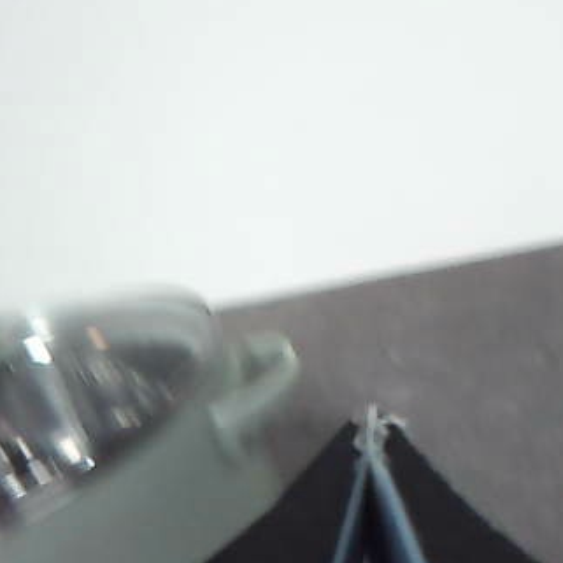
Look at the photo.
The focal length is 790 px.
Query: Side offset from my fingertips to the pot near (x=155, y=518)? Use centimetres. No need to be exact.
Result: Left: 9 centimetres.
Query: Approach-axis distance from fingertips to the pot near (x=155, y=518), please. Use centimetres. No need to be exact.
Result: 15 centimetres.
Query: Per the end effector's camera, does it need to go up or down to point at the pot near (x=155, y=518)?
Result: Down.
